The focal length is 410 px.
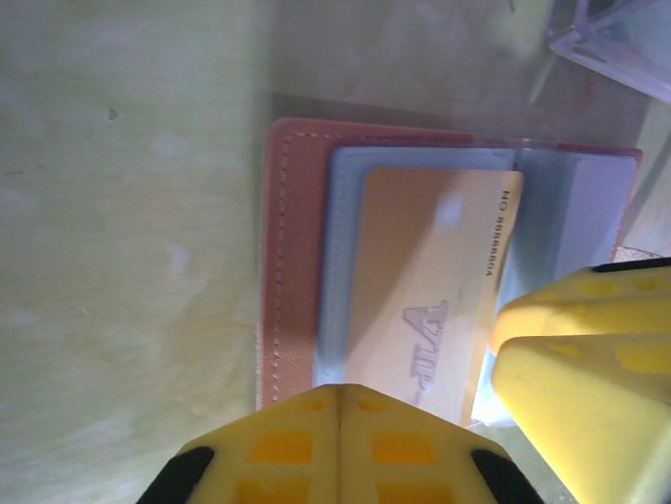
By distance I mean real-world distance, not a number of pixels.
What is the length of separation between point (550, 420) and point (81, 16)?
11.4 centimetres

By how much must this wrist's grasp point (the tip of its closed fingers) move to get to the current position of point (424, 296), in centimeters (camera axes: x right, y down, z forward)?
(2.2, -1.8, 1.0)

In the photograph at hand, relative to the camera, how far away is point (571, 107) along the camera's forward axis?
137 millimetres

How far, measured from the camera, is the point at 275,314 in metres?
0.089

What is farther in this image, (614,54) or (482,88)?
(614,54)

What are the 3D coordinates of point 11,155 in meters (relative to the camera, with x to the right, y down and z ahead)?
(-0.048, -0.014, 0.061)

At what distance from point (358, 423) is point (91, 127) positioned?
0.217 feet

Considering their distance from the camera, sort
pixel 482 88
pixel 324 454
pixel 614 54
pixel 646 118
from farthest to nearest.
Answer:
pixel 646 118
pixel 614 54
pixel 482 88
pixel 324 454

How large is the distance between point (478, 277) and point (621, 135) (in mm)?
101

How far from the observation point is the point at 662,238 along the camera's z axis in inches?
8.57

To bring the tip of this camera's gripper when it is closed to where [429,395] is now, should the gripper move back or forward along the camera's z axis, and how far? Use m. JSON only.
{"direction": "forward", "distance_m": 0.024}

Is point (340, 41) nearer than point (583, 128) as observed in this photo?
Yes

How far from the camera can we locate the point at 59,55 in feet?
0.199

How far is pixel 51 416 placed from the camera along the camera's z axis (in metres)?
0.075

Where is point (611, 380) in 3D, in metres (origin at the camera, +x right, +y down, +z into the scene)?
(0.052, 0.024, 0.077)

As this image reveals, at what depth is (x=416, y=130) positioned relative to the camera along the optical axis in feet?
0.328

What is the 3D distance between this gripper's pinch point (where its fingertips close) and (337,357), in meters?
0.005

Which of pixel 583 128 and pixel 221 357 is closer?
pixel 221 357

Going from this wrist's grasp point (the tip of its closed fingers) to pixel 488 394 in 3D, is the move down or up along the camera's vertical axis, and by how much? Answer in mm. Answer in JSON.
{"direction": "down", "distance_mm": 19}

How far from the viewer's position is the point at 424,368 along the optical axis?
114 millimetres

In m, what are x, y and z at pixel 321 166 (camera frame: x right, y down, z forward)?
(-0.003, -0.017, 0.084)

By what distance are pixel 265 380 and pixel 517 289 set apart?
86 mm

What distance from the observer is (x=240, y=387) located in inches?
3.77

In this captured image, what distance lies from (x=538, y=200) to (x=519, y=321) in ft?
0.123

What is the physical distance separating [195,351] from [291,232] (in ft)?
0.106

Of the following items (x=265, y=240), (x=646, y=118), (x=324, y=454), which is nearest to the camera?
(x=324, y=454)

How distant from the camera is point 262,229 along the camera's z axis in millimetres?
87
